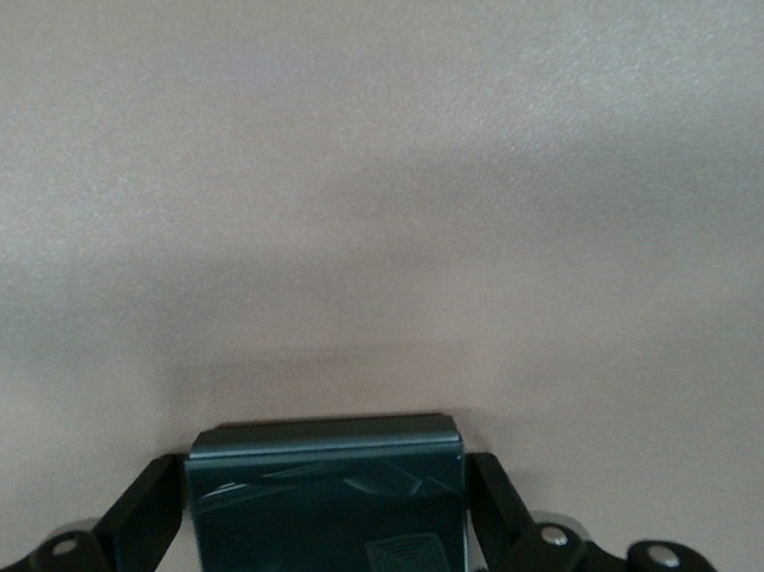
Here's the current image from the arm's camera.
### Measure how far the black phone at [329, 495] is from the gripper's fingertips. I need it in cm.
~3.9 cm

